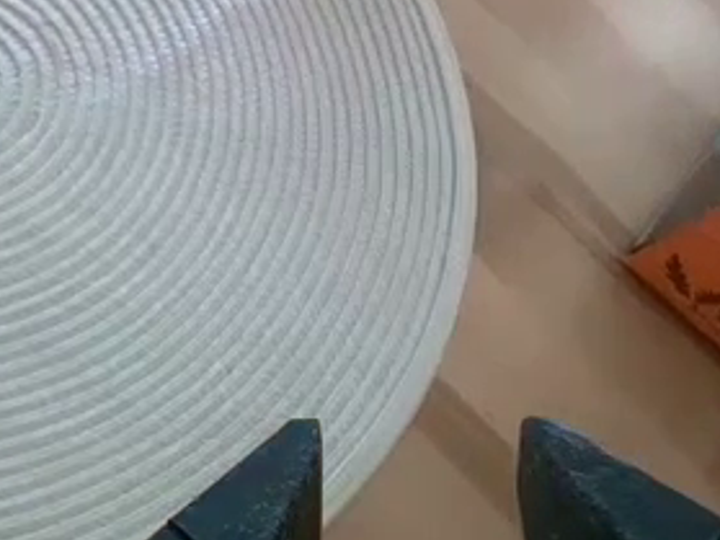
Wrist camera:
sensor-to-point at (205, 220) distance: 278 millimetres
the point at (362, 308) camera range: 281 millimetres
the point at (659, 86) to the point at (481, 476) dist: 189 millimetres
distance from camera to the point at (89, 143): 277 millimetres
